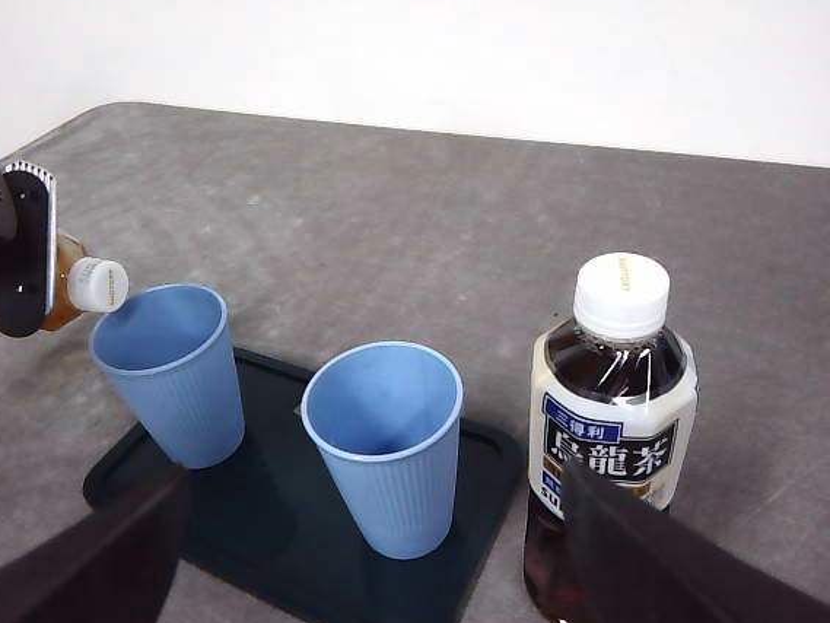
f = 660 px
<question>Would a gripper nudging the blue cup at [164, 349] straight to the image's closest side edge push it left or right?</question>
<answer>left</answer>
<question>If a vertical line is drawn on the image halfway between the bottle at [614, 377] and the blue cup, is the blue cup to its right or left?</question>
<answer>left</answer>
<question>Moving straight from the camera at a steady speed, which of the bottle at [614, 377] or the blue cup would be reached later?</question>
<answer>the blue cup</answer>
